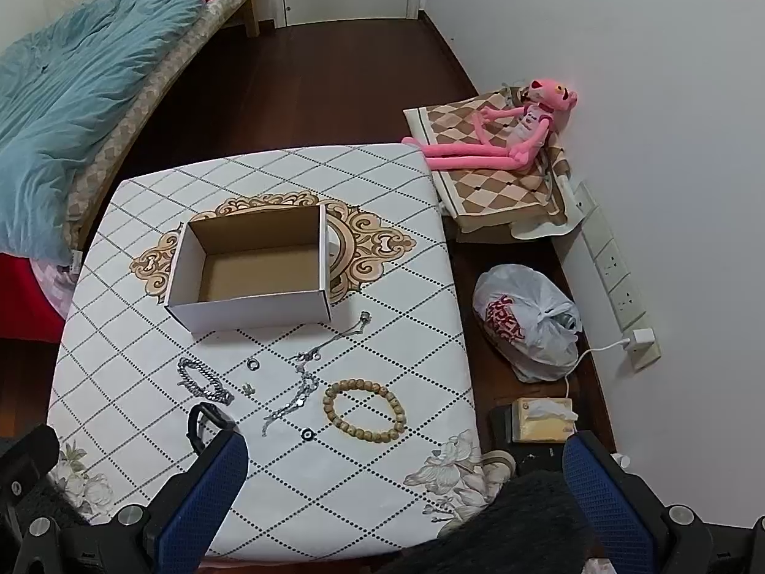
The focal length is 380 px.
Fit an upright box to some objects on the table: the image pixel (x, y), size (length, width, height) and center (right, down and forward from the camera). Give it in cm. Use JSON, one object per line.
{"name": "white cardboard box", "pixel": [269, 267], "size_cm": [18.8, 14.1, 6.8], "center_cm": [-15.7, -2.4, 42.8]}

